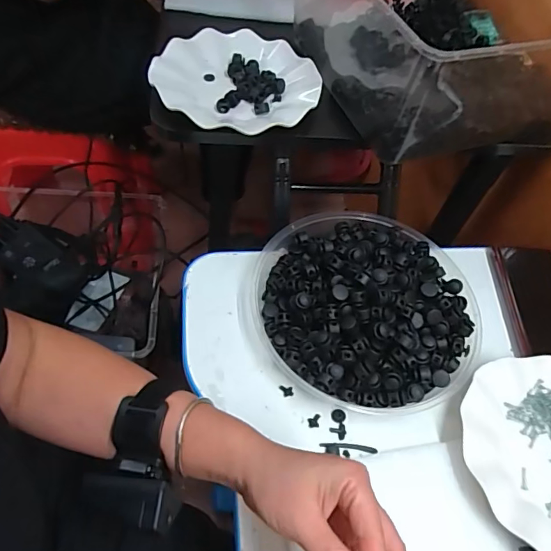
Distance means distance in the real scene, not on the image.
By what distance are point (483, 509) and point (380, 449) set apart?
95 millimetres

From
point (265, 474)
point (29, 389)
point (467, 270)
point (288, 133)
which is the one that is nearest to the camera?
point (265, 474)

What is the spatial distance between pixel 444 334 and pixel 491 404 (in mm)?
77

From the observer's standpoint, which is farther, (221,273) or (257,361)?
(221,273)

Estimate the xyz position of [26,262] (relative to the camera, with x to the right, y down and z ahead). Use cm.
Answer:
(-38.4, -2.0, 70.5)

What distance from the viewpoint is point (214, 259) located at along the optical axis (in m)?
0.525

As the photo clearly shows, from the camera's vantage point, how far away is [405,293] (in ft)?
1.490

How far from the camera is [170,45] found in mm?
534

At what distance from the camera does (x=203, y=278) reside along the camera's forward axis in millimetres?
509

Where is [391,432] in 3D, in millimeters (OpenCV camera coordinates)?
(107, 145, 429)

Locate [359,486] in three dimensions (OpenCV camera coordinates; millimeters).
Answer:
(51, 128, 282)

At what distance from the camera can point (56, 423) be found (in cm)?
33.9

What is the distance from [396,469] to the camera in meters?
0.413

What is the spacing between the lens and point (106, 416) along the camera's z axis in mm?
340

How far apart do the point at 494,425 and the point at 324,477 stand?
8.90 inches

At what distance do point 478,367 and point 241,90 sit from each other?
0.387 meters

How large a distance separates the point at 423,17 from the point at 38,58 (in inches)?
23.61

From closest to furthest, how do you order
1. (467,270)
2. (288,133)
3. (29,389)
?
(29,389)
(288,133)
(467,270)

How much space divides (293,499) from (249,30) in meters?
0.536

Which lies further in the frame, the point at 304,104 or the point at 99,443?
the point at 304,104

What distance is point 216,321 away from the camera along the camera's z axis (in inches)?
18.96

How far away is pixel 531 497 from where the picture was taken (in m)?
0.401

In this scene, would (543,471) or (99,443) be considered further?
(543,471)
